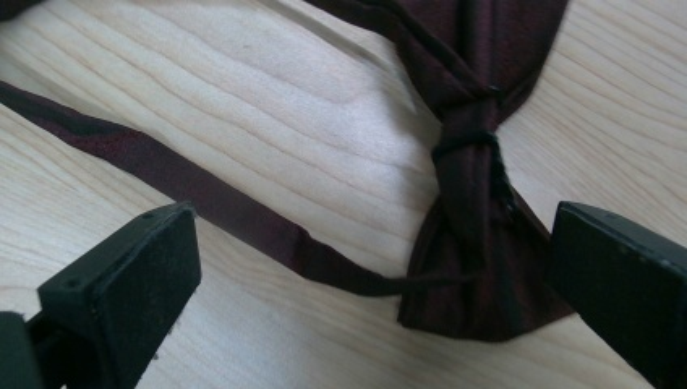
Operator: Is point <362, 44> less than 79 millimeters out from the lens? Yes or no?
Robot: no
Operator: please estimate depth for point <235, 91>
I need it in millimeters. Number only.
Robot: 125
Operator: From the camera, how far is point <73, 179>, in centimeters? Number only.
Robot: 12.3
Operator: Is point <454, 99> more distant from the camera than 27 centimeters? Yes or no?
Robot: no
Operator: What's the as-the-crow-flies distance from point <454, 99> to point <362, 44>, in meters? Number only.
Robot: 0.038
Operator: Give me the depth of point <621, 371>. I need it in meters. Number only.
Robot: 0.125
